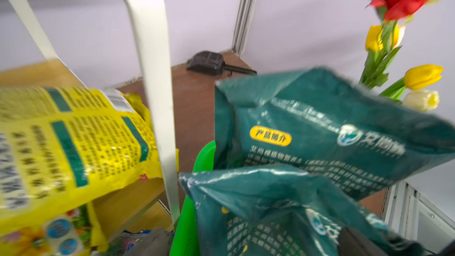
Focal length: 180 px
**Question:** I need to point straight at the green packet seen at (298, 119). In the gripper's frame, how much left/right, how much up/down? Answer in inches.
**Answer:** right: 1.2, up: 1.8

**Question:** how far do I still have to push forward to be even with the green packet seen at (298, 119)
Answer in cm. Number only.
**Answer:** 4.5

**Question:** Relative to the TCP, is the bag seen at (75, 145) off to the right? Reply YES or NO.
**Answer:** NO

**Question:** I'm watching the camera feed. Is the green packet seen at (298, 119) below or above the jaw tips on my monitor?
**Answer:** above

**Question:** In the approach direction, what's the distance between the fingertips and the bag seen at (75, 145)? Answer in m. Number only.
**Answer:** 0.037

